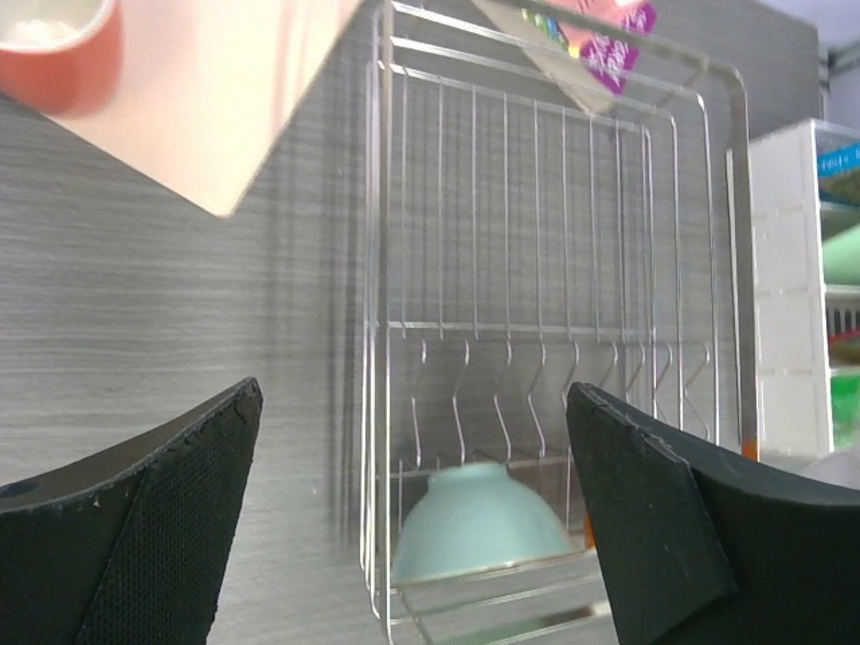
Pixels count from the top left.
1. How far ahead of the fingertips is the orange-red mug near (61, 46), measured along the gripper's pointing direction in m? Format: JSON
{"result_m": 0.168}
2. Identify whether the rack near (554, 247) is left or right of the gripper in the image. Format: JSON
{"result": "right"}
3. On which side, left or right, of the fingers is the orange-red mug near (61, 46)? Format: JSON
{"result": "left"}
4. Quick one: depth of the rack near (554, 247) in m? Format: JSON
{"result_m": 0.474}
